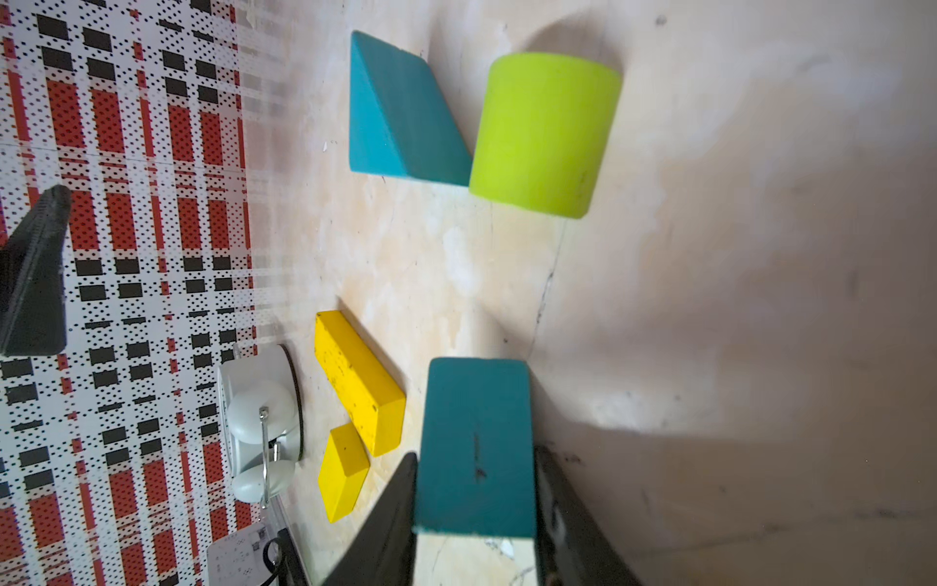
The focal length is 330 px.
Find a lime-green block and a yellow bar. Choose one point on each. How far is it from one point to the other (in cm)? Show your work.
Lime-green block: pixel (551, 96), depth ~ 7.0 cm
Yellow bar: pixel (372, 397), depth ~ 15.0 cm
Gap across the image ~ 10.5 cm
Depth gap = 15.0 - 7.0 = 8.0 cm
Straight-line distance = sqrt(gap across the image**2 + depth gap**2) = sqrt(10.5**2 + 8.0**2) = 13.2 cm
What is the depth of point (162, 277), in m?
0.47
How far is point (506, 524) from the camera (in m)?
0.08
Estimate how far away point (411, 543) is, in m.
0.08
